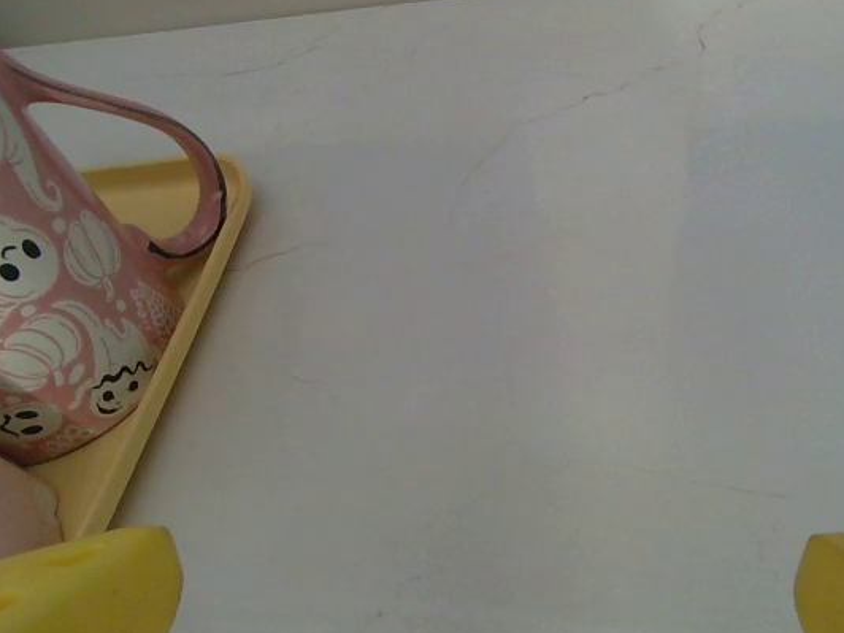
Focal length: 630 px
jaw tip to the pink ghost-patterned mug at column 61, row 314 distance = 6.1 in
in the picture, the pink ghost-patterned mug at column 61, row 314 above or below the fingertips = above
